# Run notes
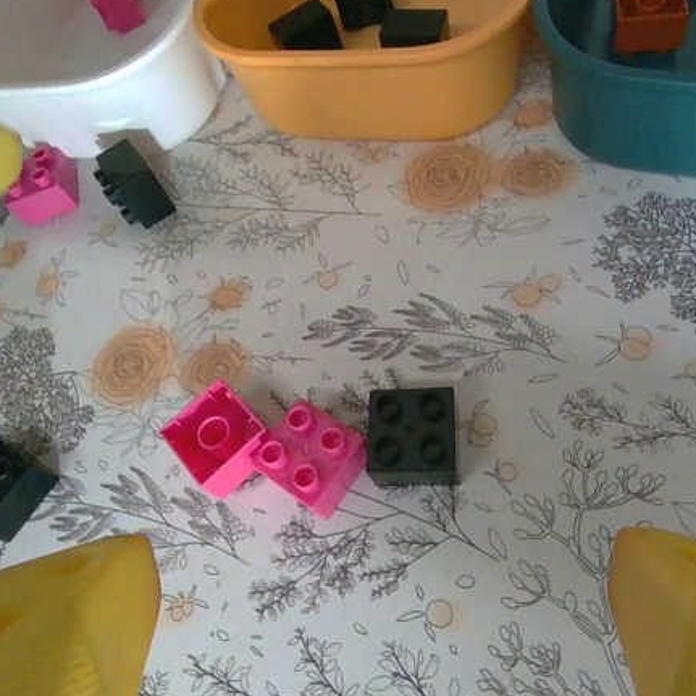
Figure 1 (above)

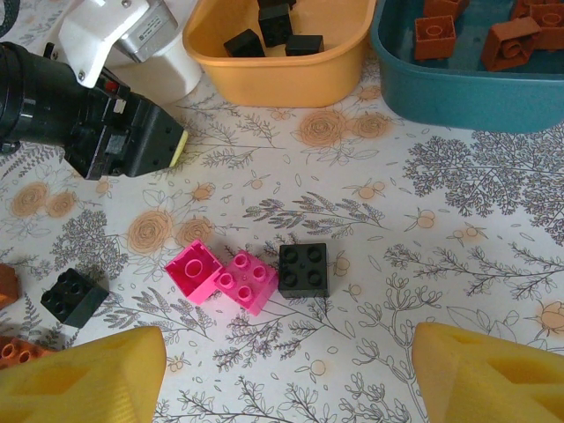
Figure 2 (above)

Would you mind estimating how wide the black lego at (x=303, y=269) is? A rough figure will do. 3 centimeters
